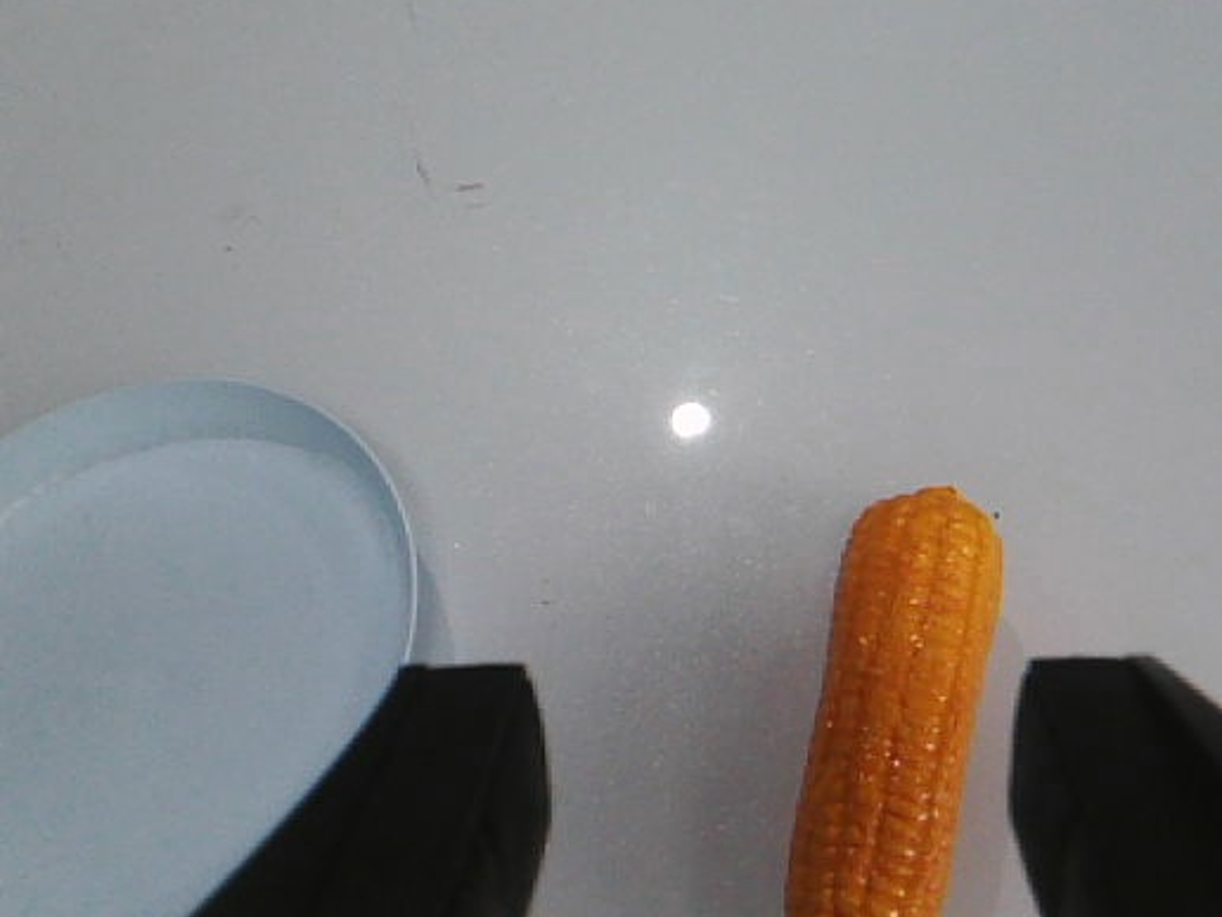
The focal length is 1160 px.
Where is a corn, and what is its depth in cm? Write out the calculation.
Pixel: (894, 745)
Endpoints: (810, 744), (966, 771)
Size in pixels = √((966 − 810)² + (771 − 744)²) = 158 px
Real size ≈ 3.9 cm
Depth = focal length × real size / size in pixels = 1160 × 3.9 / 158 = 28.6 cm
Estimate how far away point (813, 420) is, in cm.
38.4
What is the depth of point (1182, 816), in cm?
9.1
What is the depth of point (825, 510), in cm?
36.7
